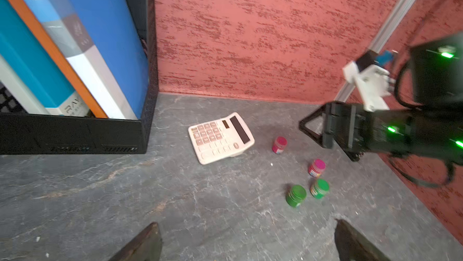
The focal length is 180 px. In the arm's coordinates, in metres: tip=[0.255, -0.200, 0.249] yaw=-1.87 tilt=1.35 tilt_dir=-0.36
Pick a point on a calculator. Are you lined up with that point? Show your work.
Calculator: pixel (221, 137)
Spot straight below the gripper: below the picture
Offset right in the picture ≈ -0.008 m
Offset up in the picture ≈ 0.295 m
Picture right, in the arm's axes = (cos(yaw), sin(yaw)) = (cos(-1.87), sin(-1.87)) = (-0.295, -0.956)
Picture up, in the arm's axes = (-sin(yaw), cos(yaw)) = (0.956, -0.295)
Move = offset right × picture right + offset up × picture up = -0.008 × (-0.295, -0.956) + 0.295 × (0.956, -0.295) = (0.284, -0.079) m
Goal = tip + move = (0.255, -0.200) + (0.284, -0.079) = (0.539, -0.279) m
Length of the move = √(0.284² + (-0.079)²) = 0.295 m
Lined up (within 0.02 m)? 0.295 ≥ 0.02, so no
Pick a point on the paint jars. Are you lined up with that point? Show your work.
Paint jars: pixel (316, 168)
Spot straight below the gripper: below the picture
Offset right in the picture ≈ 0.250 m
Offset up in the picture ≈ 0.253 m
Picture right, in the arm's axes = (cos(yaw), sin(yaw)) = (cos(-1.87), sin(-1.87)) = (-0.295, -0.956)
Picture up, in the arm's axes = (-sin(yaw), cos(yaw)) = (0.956, -0.295)
Move = offset right × picture right + offset up × picture up = 0.250 × (-0.295, -0.956) + 0.253 × (0.956, -0.295) = (0.168, -0.314) m
Goal = tip + move = (0.255, -0.200) + (0.168, -0.314) = (0.423, -0.514) m
Length of the move = √(0.168² + (-0.314)²) = 0.356 m
Lined up (within 0.02 m)? 0.356 ≥ 0.02, so no
